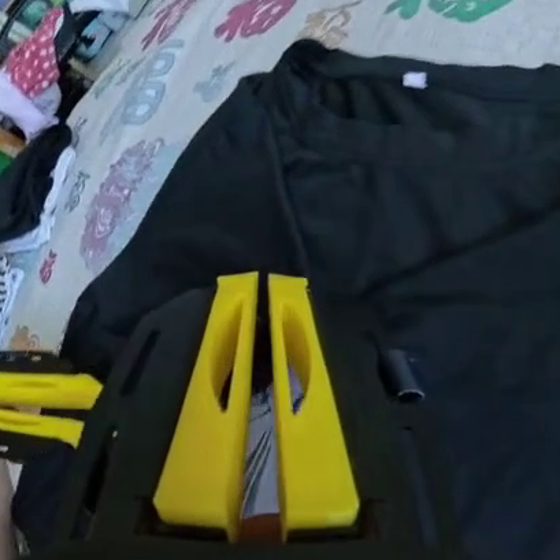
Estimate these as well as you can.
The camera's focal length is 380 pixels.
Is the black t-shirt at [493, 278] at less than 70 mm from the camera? no
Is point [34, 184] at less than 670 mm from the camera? yes
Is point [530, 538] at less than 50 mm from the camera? no
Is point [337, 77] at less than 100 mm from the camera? no
